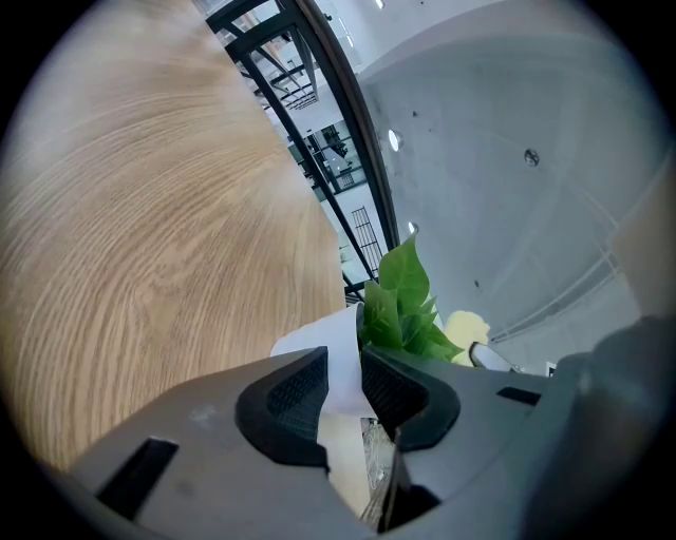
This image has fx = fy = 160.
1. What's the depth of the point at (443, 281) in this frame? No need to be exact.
That's 4.8 m.
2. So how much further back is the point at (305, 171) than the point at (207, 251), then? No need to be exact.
Close to 6.4 m.
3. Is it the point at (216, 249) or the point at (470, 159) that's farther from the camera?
I'd go with the point at (470, 159).
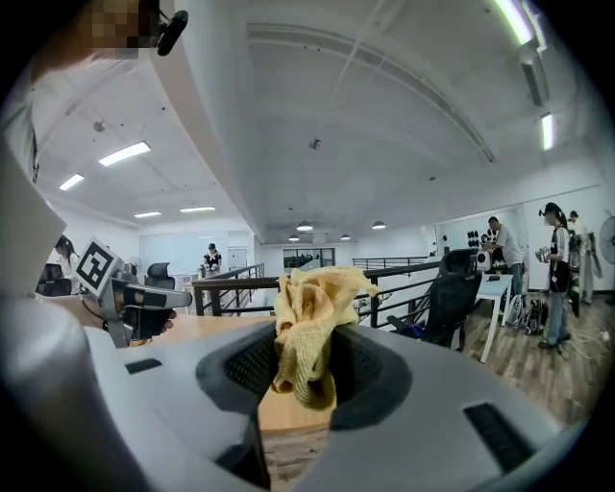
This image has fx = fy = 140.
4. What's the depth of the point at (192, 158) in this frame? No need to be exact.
That's 2.6 m.
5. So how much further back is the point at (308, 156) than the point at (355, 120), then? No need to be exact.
Close to 1.0 m.
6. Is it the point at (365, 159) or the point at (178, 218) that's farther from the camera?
I'd go with the point at (178, 218).
